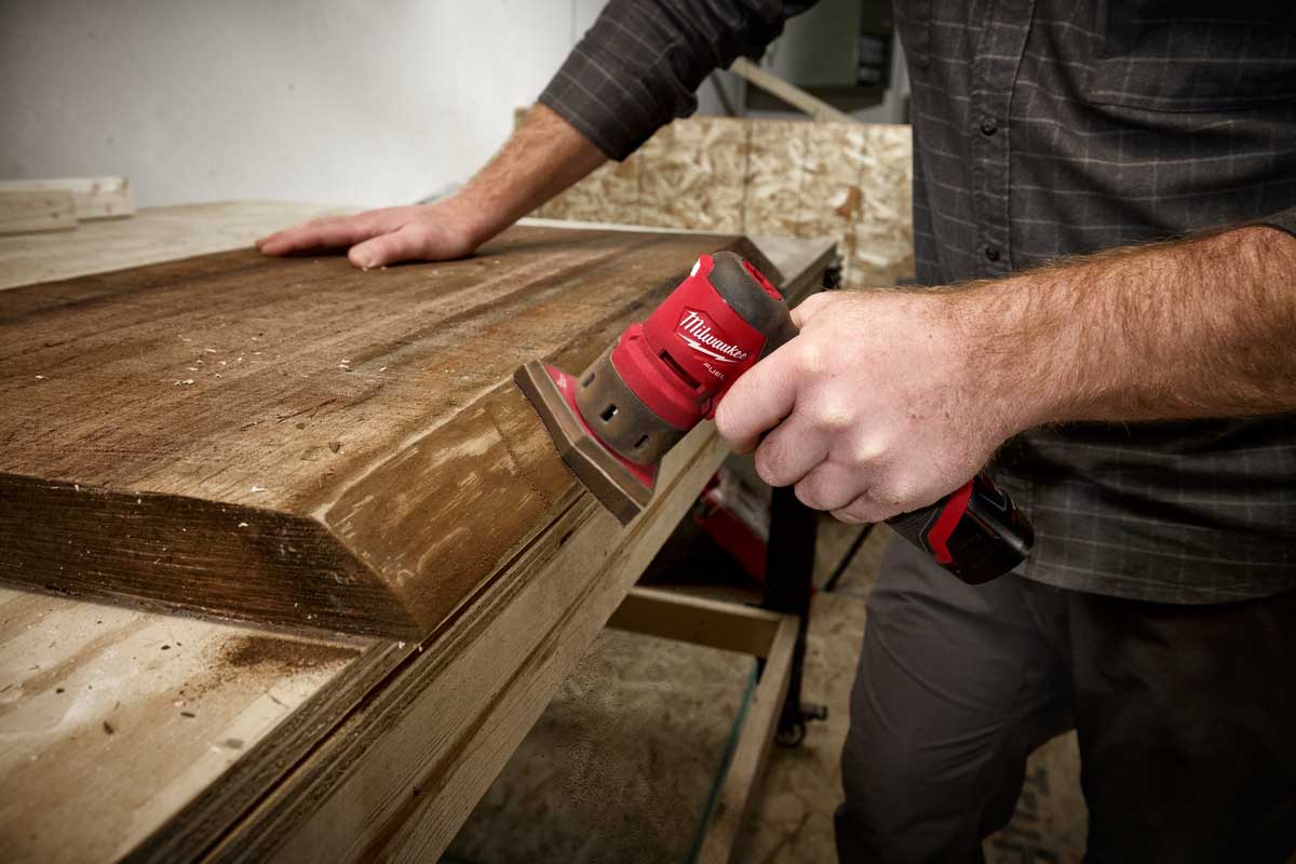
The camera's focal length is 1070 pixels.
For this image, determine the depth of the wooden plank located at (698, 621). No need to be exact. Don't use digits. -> One hundred thirty-two centimetres.
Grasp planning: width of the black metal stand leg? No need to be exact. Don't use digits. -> Six centimetres.
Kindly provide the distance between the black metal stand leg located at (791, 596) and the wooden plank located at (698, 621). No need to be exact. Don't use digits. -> Twelve centimetres.
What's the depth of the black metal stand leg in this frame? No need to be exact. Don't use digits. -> One hundred thirty-four centimetres.
